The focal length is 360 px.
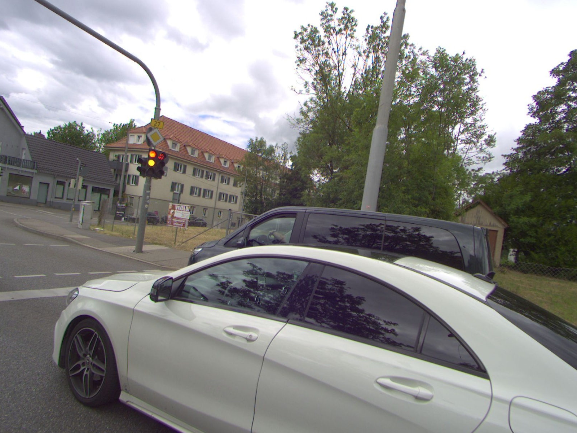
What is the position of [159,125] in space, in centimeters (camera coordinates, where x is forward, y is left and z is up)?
(1133, 412, 279)

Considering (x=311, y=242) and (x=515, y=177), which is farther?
(x=515, y=177)

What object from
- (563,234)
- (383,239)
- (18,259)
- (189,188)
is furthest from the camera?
(189,188)

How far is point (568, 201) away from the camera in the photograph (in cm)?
1995

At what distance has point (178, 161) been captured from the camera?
171ft

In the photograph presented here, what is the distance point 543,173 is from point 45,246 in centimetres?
2444

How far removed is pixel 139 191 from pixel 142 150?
17.3 ft

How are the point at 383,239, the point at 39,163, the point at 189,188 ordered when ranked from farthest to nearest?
the point at 189,188, the point at 39,163, the point at 383,239

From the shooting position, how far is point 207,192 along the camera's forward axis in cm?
5842

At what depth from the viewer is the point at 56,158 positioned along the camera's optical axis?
39.2 meters

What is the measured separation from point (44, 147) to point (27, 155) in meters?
2.04

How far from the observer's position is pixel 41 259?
8361 mm

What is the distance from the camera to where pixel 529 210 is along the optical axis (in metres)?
20.9

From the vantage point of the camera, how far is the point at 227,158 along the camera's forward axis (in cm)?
6235

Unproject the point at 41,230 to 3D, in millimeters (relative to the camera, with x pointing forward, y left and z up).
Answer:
(13737, 9650, -510)

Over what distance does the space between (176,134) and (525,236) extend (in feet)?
157

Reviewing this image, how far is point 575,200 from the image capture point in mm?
20063

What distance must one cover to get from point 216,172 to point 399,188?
50.2 meters

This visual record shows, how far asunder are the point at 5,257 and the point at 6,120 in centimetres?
3882

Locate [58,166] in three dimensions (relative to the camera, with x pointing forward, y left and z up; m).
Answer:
(38.89, 25.36, 5.31)

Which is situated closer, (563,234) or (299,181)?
(563,234)

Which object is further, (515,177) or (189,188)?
(189,188)

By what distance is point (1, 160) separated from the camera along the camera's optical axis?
37.0 m
